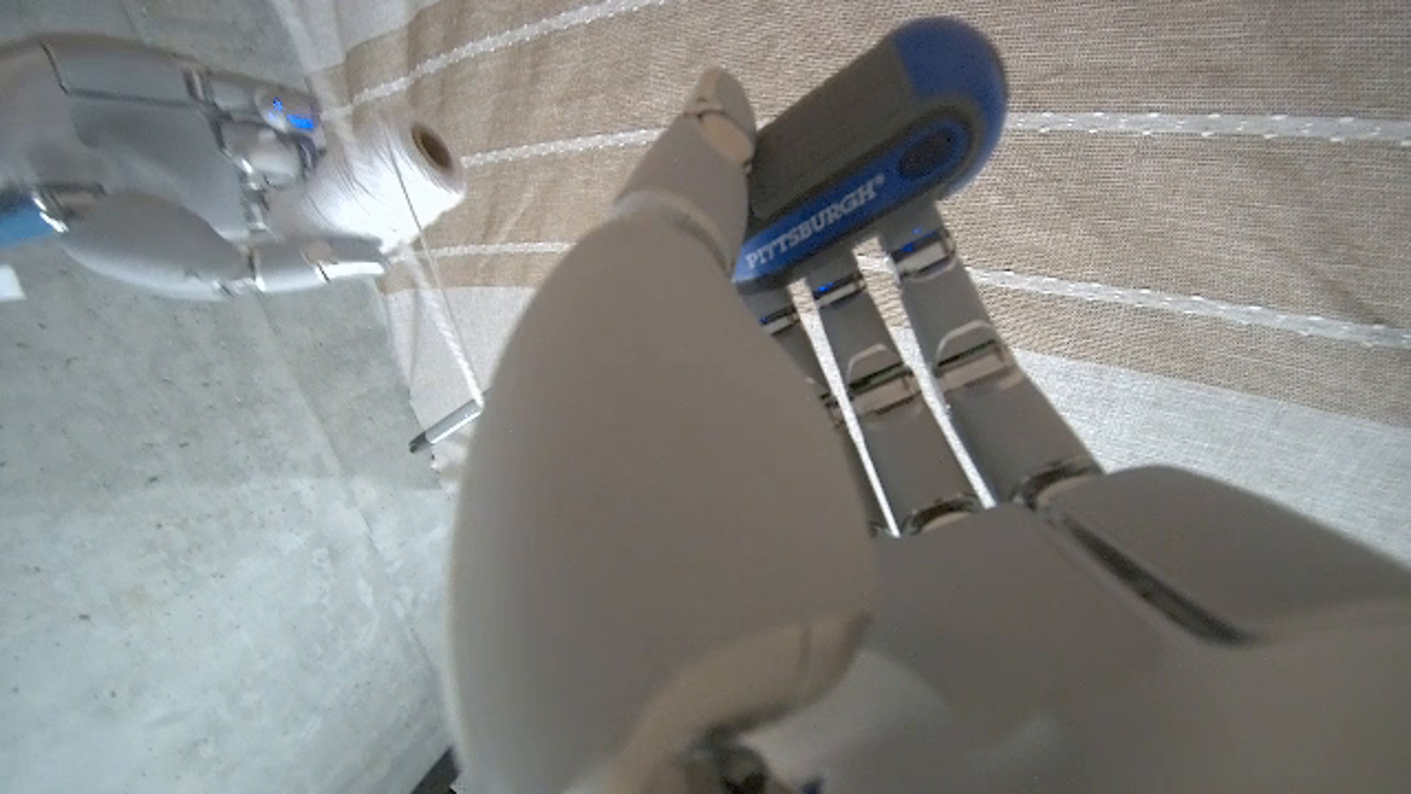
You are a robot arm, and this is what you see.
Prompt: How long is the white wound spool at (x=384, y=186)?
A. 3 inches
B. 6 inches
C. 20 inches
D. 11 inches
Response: A

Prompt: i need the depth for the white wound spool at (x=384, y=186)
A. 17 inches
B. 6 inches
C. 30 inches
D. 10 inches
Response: D

